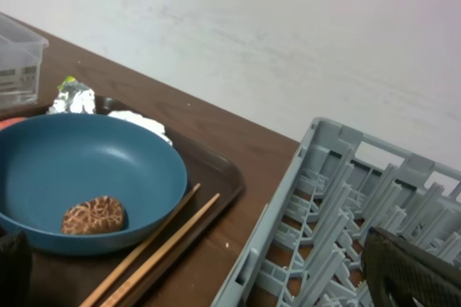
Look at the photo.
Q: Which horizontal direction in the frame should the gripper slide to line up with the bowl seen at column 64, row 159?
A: left
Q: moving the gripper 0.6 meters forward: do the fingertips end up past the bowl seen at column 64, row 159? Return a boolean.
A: true
